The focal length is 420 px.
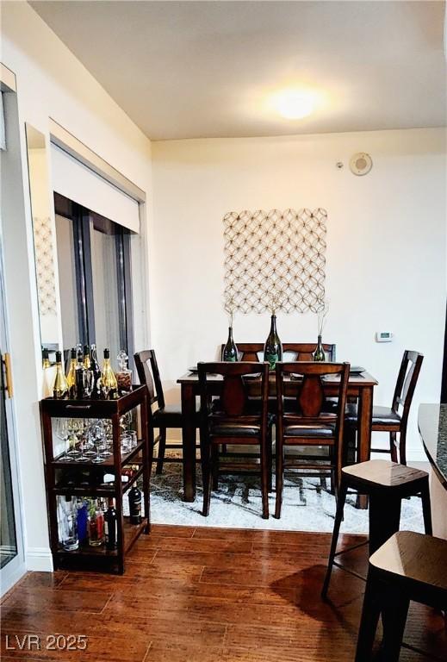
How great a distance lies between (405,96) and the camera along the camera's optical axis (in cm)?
308

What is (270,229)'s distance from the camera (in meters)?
3.88

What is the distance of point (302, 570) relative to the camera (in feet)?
7.11

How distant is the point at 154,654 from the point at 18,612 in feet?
2.23

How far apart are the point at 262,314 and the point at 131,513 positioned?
2079mm

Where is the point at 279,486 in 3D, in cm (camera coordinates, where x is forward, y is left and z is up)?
(268, -35, -98)

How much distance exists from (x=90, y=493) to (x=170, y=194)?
9.25 feet

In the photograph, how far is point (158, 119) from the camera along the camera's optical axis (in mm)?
3436

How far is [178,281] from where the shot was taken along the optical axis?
405 centimetres

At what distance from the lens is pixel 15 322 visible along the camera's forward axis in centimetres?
206

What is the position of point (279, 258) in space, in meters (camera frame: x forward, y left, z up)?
(3.87, -0.51, 0.67)

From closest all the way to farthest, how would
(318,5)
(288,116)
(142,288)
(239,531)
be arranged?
(318,5)
(239,531)
(288,116)
(142,288)

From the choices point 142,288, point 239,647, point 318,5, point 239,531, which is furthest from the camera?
point 142,288

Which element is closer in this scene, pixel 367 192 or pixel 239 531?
pixel 239 531

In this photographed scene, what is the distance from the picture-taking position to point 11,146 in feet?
6.46

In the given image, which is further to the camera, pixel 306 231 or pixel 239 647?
pixel 306 231

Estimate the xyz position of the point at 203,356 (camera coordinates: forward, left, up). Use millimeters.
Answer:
(4039, 189, -243)

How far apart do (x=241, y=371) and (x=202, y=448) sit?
61 cm

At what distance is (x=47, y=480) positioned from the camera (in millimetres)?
2148

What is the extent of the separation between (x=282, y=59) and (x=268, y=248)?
62.7 inches

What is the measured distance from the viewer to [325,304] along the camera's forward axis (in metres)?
3.88

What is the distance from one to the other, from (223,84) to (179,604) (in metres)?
3.06
